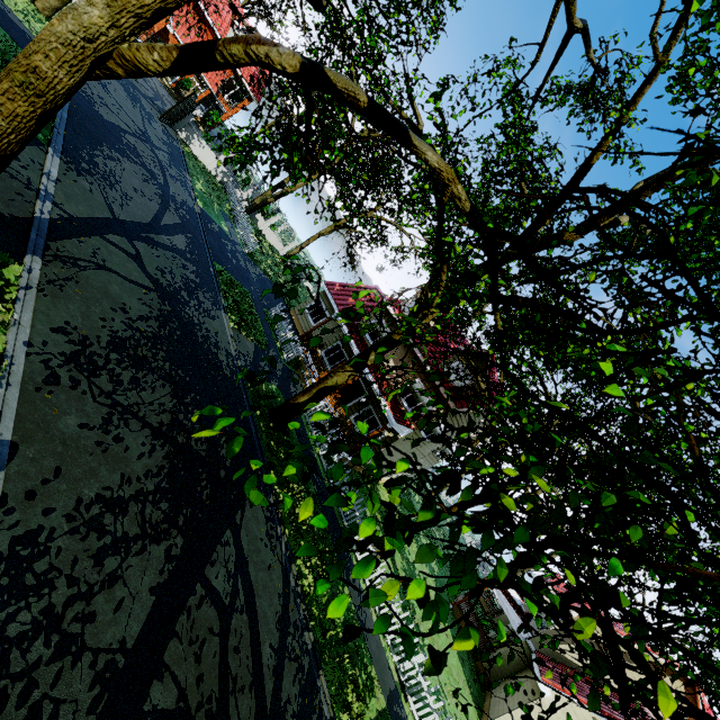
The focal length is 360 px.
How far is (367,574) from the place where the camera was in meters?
2.04

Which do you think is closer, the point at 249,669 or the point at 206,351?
the point at 249,669

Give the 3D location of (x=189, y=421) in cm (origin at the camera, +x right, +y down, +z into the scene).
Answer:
(-425, 153, 898)

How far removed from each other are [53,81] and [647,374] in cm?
698

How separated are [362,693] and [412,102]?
17.7 meters

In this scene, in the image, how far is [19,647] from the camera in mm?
4016

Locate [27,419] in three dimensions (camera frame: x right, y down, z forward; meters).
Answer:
(-5.03, 0.89, 5.45)

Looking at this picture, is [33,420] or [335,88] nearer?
[335,88]

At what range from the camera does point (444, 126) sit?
24.0 feet

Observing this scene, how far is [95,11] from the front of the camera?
4.03 m

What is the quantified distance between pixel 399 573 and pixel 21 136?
746 inches

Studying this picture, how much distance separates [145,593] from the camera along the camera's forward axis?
5629 millimetres

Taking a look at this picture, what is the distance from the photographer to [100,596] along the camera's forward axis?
5.03 m

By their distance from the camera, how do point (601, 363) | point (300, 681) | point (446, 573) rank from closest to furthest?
point (601, 363) < point (300, 681) < point (446, 573)

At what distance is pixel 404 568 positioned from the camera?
1798 centimetres

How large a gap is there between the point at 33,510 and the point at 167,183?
56.3ft

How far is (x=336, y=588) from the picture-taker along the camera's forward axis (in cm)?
1098

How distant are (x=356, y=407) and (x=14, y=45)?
18.5 meters

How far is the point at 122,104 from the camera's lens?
17.8 m

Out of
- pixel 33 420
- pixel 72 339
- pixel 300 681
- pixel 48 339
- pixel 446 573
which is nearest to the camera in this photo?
pixel 33 420

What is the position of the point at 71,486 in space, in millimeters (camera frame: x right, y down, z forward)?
(-4393, 1927, 5480)

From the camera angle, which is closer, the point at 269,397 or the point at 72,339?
the point at 269,397

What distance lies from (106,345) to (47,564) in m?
4.51
